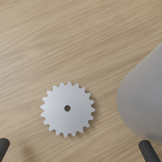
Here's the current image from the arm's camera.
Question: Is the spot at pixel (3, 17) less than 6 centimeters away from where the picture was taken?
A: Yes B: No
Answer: B

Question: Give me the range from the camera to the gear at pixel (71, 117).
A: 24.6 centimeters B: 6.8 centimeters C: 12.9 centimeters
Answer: C

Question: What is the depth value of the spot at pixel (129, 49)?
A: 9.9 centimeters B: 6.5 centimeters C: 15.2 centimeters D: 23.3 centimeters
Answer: C

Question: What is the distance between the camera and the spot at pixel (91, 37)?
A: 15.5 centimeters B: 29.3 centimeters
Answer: A

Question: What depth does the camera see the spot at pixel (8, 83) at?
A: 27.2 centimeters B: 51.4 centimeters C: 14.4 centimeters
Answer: C

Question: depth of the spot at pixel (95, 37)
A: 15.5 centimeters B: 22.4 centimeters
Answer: A

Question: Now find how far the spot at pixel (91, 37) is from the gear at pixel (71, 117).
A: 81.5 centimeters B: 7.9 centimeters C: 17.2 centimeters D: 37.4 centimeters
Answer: B

